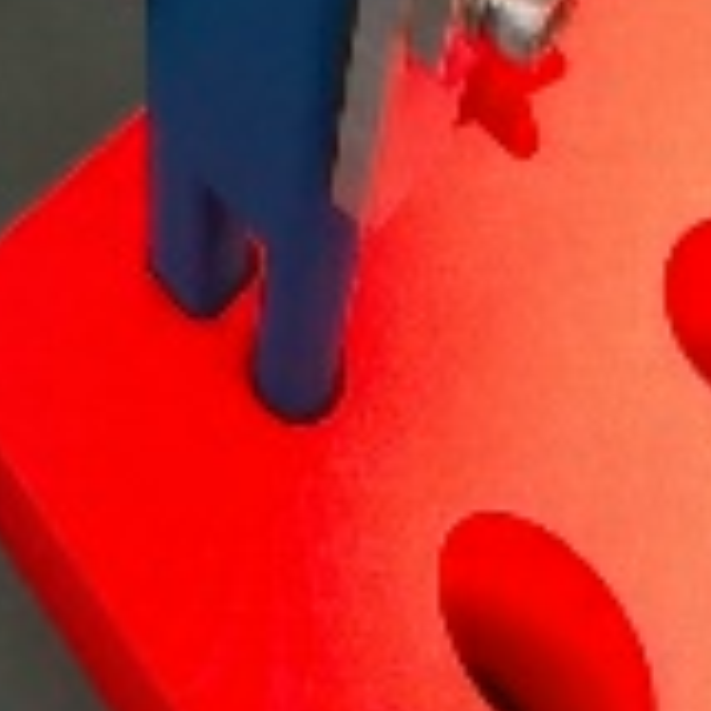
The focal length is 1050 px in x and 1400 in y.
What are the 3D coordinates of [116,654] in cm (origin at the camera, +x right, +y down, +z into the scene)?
(-4.2, 3.9, 17.9)

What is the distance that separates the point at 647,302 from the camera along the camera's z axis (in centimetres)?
20.7

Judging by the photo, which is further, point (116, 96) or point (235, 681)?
point (116, 96)

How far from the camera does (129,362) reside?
0.620ft

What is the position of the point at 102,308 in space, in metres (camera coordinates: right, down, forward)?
(-0.048, -0.007, 0.193)

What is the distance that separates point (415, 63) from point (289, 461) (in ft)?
0.26

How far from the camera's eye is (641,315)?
0.21 meters

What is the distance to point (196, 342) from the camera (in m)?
0.19

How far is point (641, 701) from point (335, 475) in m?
0.06

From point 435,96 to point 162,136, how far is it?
5.7cm

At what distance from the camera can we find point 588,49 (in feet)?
0.77

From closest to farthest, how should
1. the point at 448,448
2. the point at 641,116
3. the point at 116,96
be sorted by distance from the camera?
the point at 448,448, the point at 641,116, the point at 116,96

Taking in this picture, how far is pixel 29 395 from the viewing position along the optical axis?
0.603ft

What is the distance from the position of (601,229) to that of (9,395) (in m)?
0.12

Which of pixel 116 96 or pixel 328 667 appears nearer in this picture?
pixel 328 667

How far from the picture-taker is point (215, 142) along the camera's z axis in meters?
0.16

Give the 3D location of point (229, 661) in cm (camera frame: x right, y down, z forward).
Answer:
(-2.1, 3.7, 16.9)

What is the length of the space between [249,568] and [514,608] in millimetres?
52

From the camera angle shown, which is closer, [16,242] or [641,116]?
[16,242]

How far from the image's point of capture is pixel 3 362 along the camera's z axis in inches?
7.33

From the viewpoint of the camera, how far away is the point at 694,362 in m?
0.24

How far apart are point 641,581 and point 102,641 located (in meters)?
0.09

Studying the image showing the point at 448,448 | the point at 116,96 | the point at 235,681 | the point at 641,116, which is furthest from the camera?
the point at 116,96
